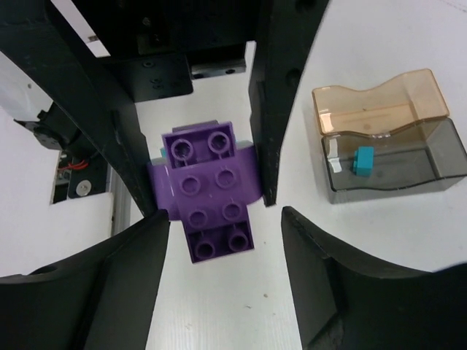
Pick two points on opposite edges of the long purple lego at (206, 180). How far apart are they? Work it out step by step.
Real size ≈ 6.4 cm
Edge pixels: (193, 125), (224, 255)
Apparent size = √((224 − 193)² + (255 − 125)²) = 134 px
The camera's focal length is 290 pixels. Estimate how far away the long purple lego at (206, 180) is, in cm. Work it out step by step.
Distance = focal length × real size ÷ apparent size = 290 × 6.4 ÷ 134 = 13.9 cm
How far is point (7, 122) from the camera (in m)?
0.637
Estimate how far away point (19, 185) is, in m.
0.557
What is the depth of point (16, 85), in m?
0.358
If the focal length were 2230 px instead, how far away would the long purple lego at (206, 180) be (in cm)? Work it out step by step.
Distance = focal length × real size ÷ apparent size = 2230 × 6.4 ÷ 134 = 106.5 cm
